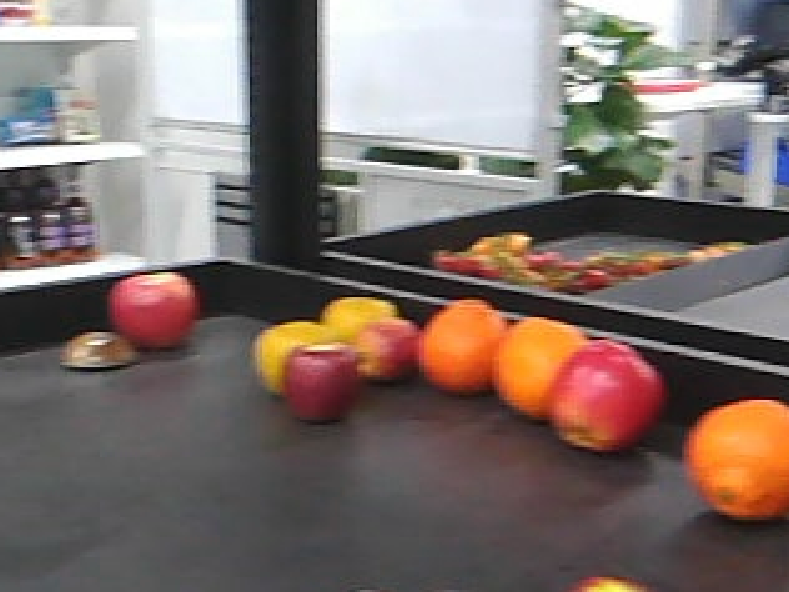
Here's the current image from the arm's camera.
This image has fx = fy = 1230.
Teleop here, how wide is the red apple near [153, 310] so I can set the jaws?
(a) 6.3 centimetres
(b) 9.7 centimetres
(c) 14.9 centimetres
b
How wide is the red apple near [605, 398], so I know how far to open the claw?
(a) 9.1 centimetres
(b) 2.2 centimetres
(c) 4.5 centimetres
a
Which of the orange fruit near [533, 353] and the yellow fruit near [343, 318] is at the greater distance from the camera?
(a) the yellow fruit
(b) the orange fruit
a
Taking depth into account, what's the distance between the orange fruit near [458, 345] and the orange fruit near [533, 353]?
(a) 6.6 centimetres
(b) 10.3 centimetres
b
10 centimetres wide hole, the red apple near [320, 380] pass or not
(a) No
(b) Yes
b
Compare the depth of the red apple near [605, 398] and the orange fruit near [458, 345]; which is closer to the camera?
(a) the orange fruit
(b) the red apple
b
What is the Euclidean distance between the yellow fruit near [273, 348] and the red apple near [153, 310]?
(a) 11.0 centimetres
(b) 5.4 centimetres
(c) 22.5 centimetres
c
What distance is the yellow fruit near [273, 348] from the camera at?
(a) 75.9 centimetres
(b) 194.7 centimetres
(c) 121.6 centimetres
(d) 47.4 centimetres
c
